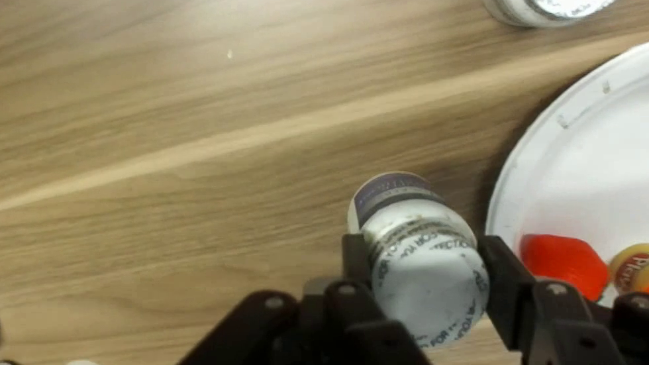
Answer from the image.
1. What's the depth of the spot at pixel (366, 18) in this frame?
27.1 cm
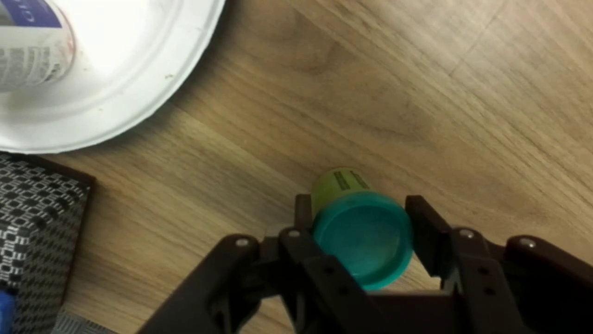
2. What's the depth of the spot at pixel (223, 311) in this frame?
9.5 cm
